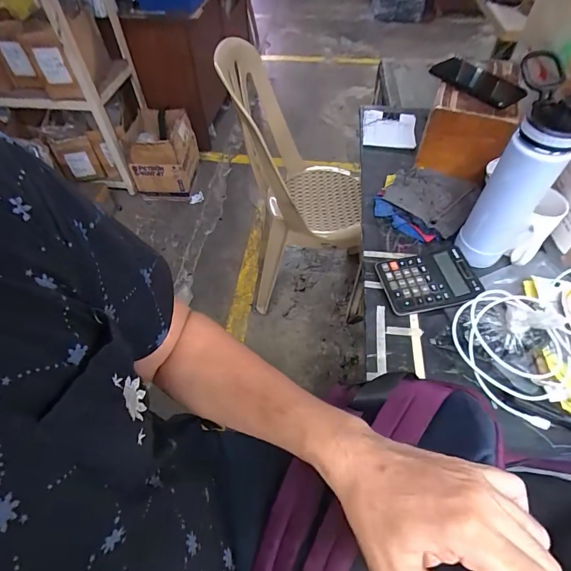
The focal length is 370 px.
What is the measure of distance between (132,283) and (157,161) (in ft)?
5.45

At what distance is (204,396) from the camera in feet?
1.15

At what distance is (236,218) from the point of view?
1.87 metres

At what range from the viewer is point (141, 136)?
1898mm

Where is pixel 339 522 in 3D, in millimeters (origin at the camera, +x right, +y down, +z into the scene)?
(53, 231, 359)

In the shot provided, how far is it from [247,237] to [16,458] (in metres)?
1.62

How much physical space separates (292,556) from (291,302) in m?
1.13

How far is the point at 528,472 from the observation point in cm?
36.3

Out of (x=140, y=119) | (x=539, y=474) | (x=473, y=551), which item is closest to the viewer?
(x=473, y=551)

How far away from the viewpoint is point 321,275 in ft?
5.32

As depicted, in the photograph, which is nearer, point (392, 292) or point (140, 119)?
point (392, 292)

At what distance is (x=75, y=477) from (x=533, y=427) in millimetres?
510

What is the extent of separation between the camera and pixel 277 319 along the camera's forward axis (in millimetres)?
1465

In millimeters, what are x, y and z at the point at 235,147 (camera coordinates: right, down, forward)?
(-310, -857, 2281)

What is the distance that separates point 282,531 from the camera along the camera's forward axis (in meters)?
0.41

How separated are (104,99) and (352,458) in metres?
2.20

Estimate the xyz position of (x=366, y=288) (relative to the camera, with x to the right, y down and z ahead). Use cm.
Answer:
(13.0, 0.5, 59.3)

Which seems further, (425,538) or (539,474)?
(539,474)

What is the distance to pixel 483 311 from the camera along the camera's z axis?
50.4cm

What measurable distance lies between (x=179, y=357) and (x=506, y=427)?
426 millimetres

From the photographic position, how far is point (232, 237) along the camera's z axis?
181.4 centimetres

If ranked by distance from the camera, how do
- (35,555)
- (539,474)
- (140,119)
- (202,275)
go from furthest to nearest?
(140,119)
(202,275)
(539,474)
(35,555)

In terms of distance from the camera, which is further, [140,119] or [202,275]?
[140,119]
